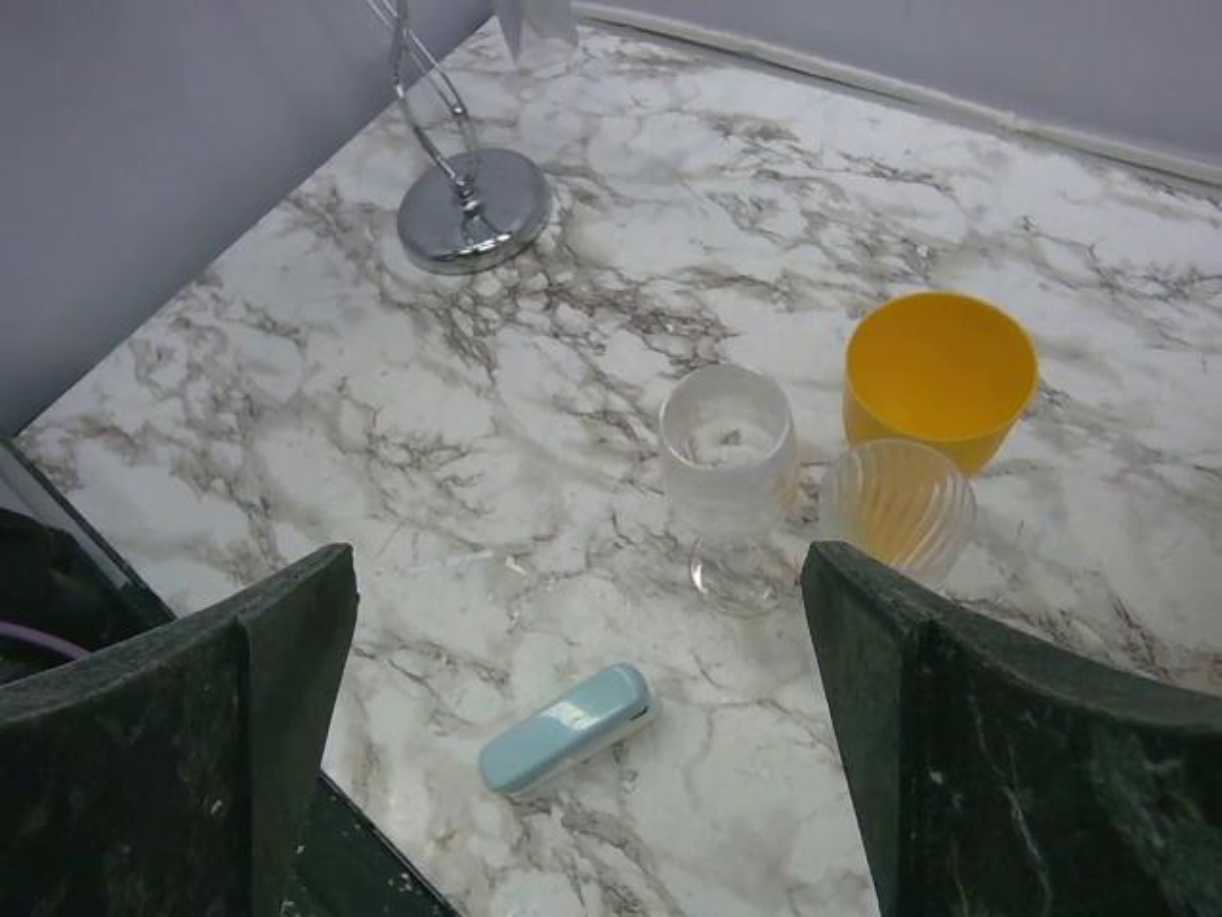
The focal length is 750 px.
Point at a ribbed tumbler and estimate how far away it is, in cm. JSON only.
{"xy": [898, 507], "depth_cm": 29.4}
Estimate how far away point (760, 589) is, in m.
0.474
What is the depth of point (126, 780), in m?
0.076
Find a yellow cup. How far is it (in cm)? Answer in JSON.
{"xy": [940, 373], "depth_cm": 37.6}
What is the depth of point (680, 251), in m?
0.630
